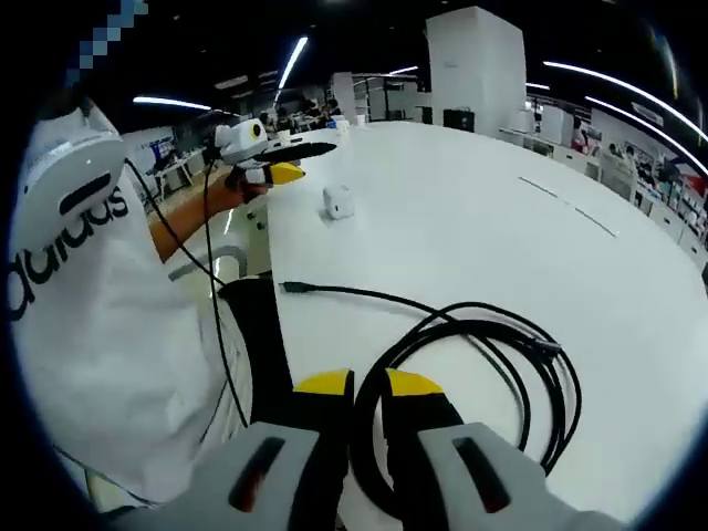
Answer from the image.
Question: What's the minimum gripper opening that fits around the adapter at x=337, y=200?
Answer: 3.9 cm

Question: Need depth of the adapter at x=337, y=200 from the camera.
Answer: 30.7 cm

